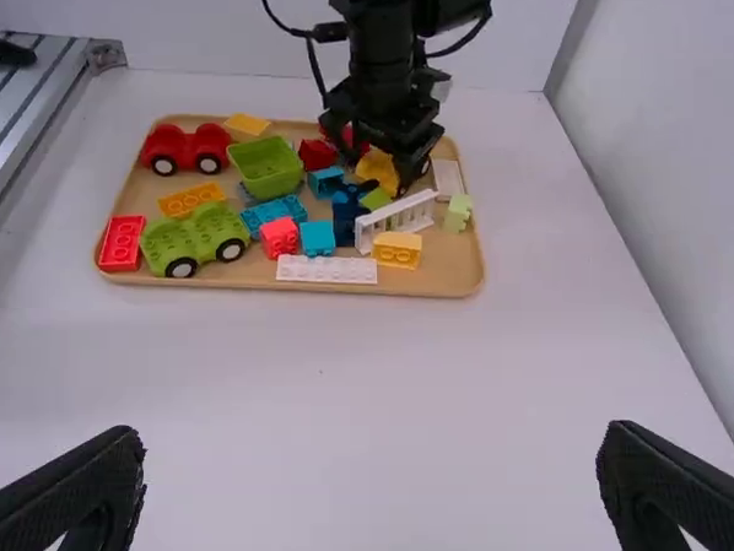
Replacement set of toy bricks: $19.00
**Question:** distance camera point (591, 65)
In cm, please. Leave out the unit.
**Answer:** 67.2

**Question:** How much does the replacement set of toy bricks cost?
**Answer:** $19.00

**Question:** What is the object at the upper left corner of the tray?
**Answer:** A red toy car

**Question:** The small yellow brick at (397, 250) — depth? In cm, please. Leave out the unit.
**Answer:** 47.5

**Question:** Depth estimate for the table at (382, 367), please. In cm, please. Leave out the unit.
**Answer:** 41.7

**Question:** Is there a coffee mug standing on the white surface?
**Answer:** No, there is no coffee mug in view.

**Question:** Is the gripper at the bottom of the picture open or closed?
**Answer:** It's open.

